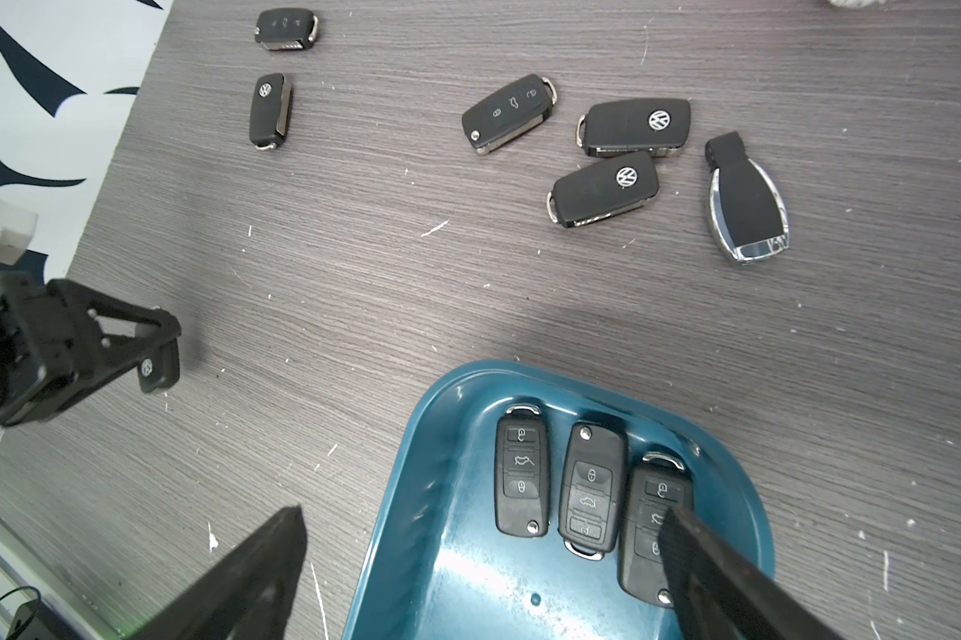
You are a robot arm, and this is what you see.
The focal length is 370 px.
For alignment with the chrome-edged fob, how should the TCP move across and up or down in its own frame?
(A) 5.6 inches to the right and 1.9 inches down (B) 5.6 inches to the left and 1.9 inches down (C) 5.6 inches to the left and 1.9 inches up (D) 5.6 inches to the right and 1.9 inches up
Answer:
D
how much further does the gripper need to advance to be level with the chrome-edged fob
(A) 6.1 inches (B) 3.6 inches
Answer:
A
